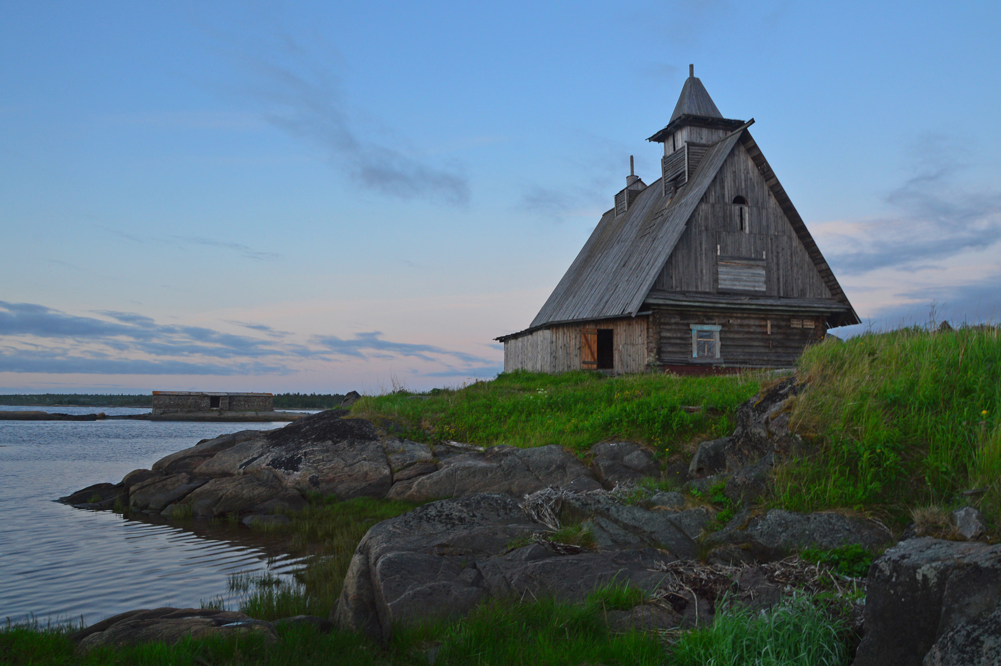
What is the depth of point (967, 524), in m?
4.92
